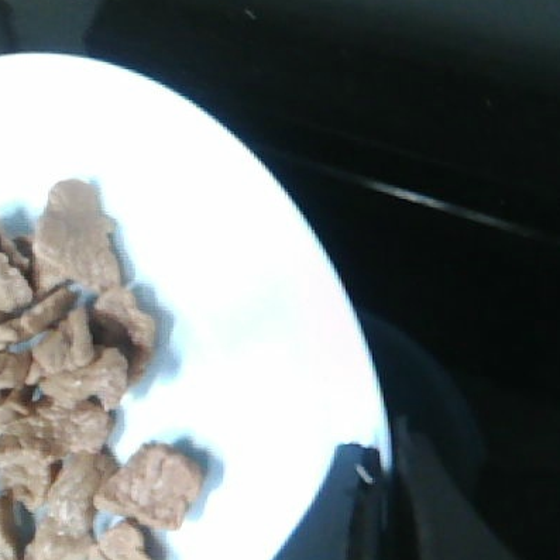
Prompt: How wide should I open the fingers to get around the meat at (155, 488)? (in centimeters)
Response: Roughly 1.6 cm.

